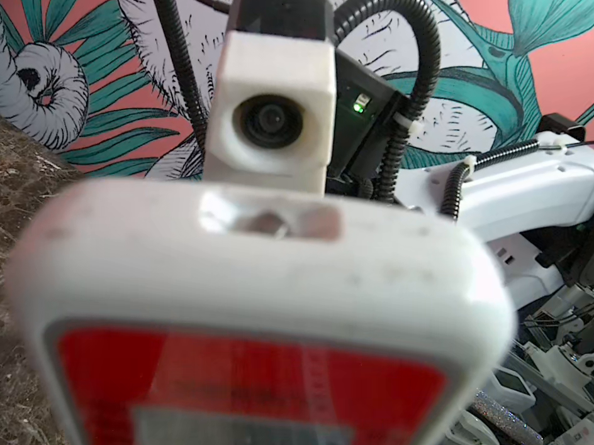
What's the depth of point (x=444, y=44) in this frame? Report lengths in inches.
about 25.0 inches
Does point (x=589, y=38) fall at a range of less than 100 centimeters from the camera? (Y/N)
Y
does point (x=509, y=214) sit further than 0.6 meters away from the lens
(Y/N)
N
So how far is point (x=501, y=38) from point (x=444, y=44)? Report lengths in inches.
about 3.0 inches
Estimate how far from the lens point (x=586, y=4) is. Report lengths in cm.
about 60.7 centimeters
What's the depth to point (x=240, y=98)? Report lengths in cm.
about 10.7 centimeters
